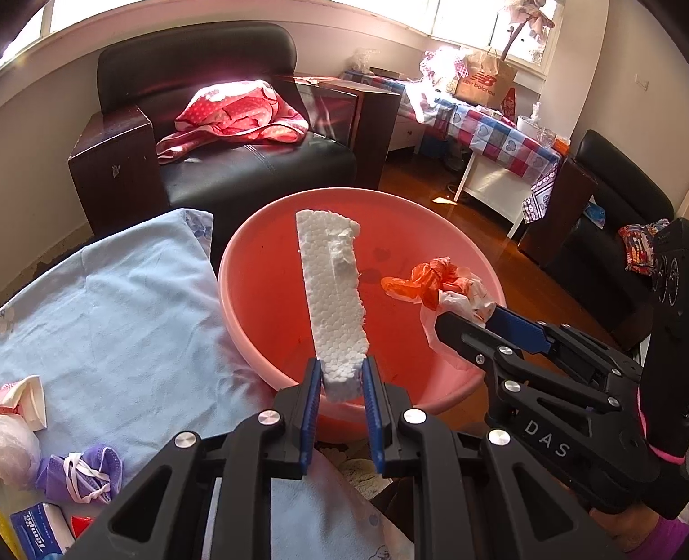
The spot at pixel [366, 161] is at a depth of 843 mm.
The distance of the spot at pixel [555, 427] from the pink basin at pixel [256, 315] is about 210 mm.
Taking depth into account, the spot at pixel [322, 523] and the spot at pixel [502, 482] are 115 mm apart.
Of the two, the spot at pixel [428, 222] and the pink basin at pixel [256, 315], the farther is the spot at pixel [428, 222].
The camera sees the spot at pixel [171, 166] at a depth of 580 mm.
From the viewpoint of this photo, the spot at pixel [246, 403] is 149 mm away.
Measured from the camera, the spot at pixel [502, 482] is 44 mm away.
